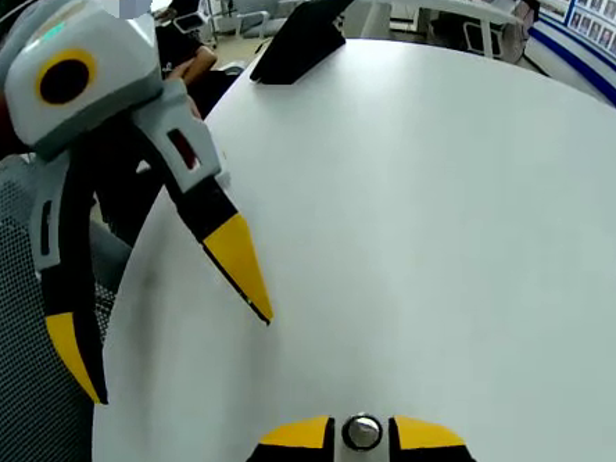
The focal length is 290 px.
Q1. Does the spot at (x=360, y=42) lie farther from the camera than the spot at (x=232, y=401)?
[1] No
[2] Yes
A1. 2

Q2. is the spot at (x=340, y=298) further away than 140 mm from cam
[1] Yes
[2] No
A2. 1

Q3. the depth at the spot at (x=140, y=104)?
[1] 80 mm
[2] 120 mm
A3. 2

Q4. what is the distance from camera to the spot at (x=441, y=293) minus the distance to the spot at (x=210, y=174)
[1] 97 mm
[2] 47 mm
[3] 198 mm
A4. 2

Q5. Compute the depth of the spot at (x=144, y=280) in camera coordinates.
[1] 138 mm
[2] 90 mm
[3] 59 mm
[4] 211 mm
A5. 4

